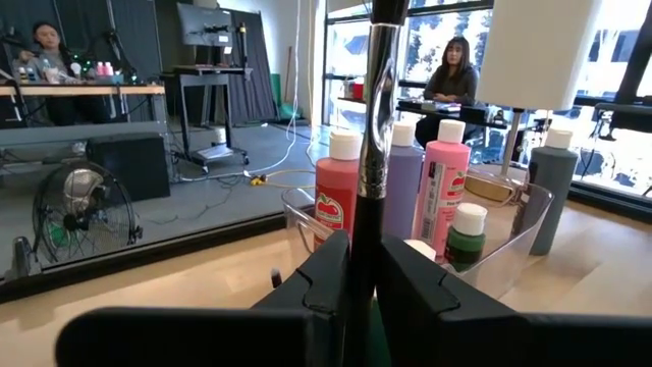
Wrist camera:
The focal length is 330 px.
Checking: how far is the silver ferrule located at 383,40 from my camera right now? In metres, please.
0.077
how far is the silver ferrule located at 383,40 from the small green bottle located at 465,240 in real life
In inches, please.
10.4
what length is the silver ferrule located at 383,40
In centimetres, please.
4.3
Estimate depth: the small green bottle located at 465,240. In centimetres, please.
30.0
